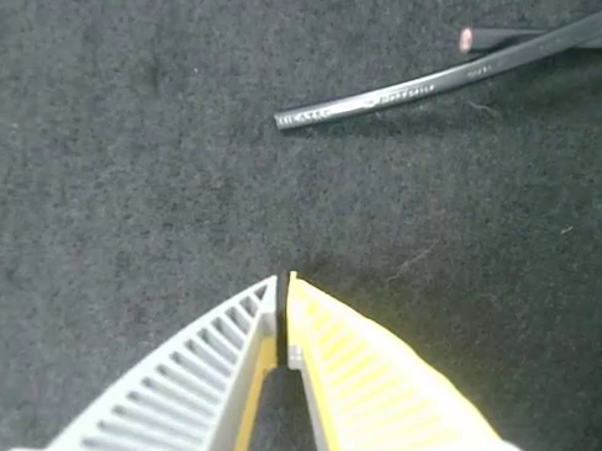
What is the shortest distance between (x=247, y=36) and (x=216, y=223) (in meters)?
0.047

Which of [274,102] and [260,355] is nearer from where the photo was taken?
[260,355]

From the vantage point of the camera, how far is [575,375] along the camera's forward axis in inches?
5.20

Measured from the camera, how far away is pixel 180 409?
0.290 ft

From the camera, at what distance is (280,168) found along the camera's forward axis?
13.6 centimetres

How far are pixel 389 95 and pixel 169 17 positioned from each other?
0.188 feet

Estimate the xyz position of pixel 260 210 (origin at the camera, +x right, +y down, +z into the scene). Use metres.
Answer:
(-0.010, -0.004, 0.135)

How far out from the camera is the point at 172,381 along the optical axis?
0.097 metres

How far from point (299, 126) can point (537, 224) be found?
62 millimetres

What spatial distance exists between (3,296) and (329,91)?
9.2cm

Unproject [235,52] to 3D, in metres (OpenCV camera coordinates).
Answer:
(-0.016, -0.043, 0.137)

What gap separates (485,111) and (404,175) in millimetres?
25

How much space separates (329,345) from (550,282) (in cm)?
6.2

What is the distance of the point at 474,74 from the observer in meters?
0.132

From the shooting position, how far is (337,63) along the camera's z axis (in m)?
0.136

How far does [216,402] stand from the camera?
0.090 metres

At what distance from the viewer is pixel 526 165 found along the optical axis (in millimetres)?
134

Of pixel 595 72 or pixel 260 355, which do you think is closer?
pixel 260 355

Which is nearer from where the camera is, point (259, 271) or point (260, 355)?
point (260, 355)

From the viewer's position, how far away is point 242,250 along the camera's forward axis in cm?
13.5

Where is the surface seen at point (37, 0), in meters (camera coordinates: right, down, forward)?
(-0.065, -0.056, 0.139)
